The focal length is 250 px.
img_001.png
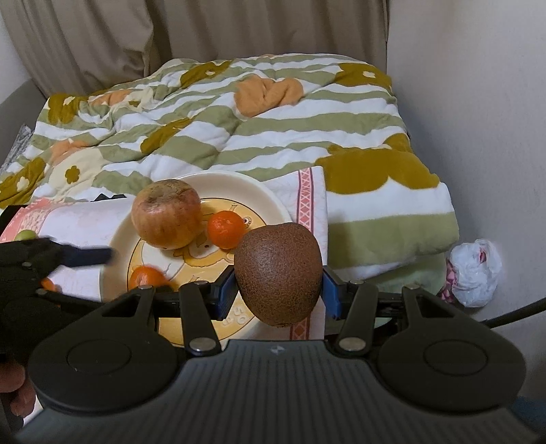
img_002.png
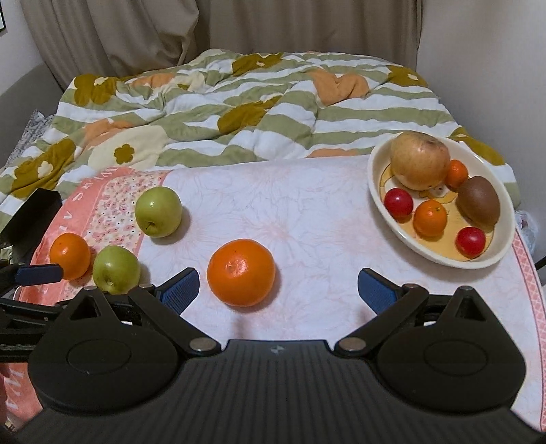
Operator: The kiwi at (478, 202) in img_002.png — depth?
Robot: Its depth is about 219 millimeters.
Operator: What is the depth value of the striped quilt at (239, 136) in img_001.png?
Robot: Looks like 690 millimeters.
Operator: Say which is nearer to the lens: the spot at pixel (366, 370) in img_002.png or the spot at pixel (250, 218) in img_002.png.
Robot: Should be the spot at pixel (366, 370) in img_002.png.
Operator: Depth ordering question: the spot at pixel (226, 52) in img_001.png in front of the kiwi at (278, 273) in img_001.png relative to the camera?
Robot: No
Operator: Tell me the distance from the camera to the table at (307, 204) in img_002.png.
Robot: Around 282 millimeters.
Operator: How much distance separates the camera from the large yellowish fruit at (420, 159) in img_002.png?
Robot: Roughly 233 millimeters from the viewpoint.
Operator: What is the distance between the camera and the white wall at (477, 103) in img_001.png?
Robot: That's 434 millimeters.
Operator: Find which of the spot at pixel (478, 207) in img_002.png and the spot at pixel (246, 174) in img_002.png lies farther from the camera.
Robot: That would be the spot at pixel (246, 174) in img_002.png.
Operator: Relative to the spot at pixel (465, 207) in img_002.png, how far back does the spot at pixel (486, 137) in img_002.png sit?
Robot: 432 millimeters farther.
